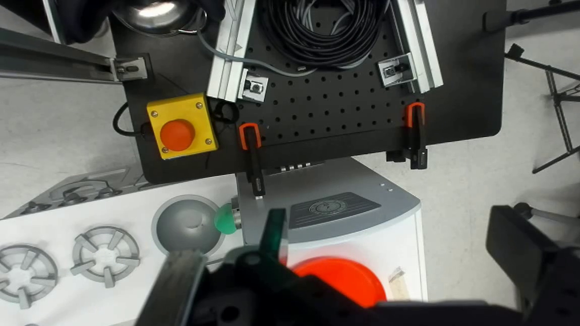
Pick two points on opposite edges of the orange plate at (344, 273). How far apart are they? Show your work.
Actual size ≈ 12.6 cm
Edge pixels: (309, 259), (385, 297)
Size in pixels = √((385 - 309)² + (297 - 259)²) = 85 px
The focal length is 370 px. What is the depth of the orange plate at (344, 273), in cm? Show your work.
Distance = focal length · actual size / size in pixels = 370 · 12.6 / 85 = 54.8 cm
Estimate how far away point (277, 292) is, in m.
0.094
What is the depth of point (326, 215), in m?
0.527
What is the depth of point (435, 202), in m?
1.488
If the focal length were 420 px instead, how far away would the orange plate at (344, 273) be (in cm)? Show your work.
Distance = focal length · actual size / size in pixels = 420 · 12.6 / 85 = 62.3 cm
